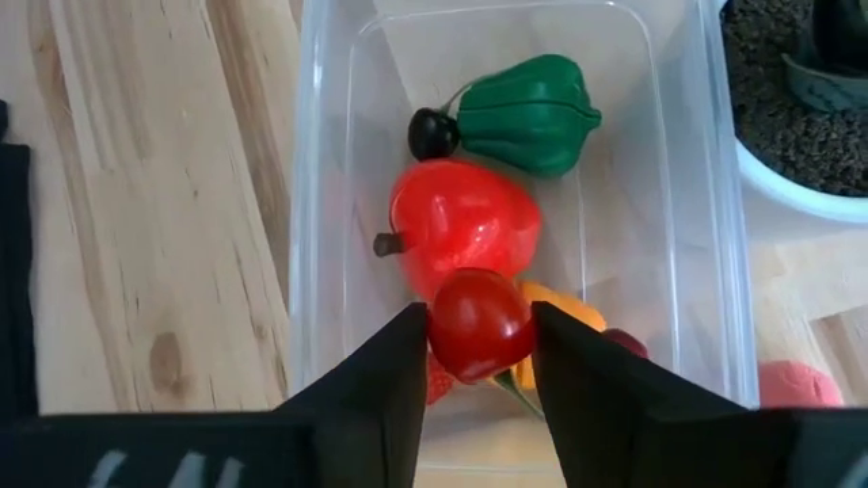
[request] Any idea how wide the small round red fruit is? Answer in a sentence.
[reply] Side to side, the width of the small round red fruit is about 2.3 cm.
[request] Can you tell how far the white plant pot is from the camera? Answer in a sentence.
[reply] Seen from the camera, the white plant pot lies at a depth of 13.1 cm.
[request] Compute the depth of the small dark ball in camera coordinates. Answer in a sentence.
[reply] The distance between the lens and the small dark ball is 19.1 cm.
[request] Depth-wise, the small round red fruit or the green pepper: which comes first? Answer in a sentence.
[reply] Depth-wise, of the small round red fruit and the green pepper, the nearer is the small round red fruit.
